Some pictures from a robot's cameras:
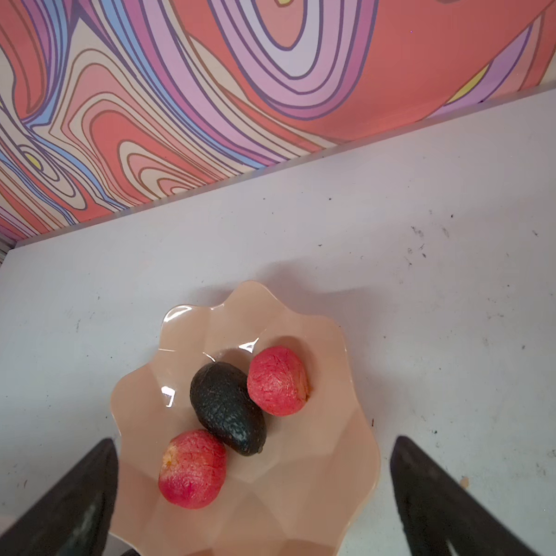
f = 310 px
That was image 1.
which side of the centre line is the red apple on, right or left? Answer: left
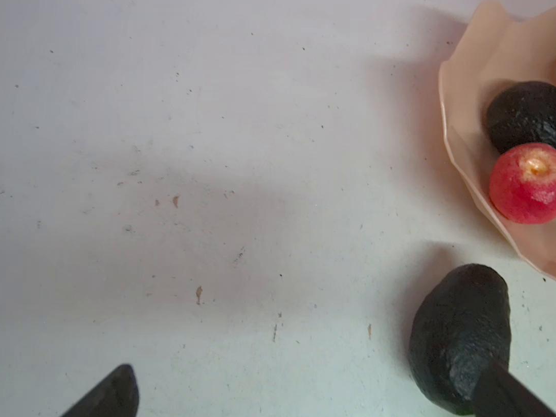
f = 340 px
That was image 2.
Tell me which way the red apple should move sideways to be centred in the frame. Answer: left
